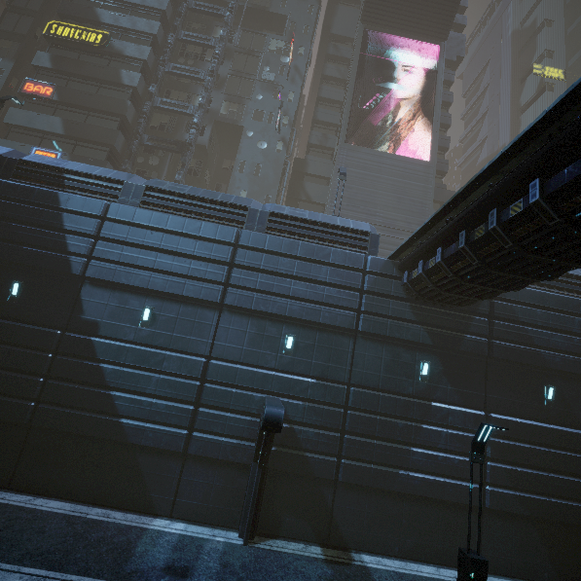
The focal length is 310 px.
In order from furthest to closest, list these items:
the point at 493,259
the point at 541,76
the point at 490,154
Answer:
the point at 490,154, the point at 541,76, the point at 493,259

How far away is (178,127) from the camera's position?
98.3ft

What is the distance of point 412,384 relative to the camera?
43.8 feet

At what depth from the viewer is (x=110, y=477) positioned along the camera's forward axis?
1156cm

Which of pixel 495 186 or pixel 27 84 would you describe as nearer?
pixel 495 186

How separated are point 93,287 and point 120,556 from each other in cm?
966

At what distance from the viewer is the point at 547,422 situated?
13630 millimetres

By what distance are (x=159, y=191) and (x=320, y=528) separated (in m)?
16.1

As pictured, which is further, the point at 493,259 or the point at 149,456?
the point at 149,456

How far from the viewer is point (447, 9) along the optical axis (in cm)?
3210

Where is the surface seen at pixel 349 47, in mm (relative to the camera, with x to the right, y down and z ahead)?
(6850, -28099, 36769)

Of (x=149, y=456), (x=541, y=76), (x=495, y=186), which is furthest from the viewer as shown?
(x=541, y=76)

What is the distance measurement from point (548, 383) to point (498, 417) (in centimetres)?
303

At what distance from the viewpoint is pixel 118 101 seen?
87.4ft

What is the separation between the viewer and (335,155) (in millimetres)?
30873

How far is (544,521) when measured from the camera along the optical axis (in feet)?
40.7

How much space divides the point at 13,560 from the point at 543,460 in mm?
18386

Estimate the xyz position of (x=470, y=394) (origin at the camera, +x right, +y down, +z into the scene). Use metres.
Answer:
(7.81, 4.54, 13.46)

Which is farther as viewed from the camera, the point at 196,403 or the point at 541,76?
the point at 541,76

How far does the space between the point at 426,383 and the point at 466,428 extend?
7.58 ft

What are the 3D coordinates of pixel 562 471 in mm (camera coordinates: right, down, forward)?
(11254, 7520, 12791)

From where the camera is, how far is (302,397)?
41.6 feet

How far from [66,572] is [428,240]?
48.5 feet
